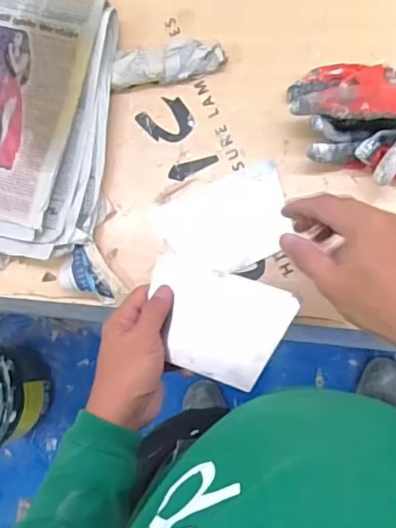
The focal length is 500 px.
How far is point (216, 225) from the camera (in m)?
0.540
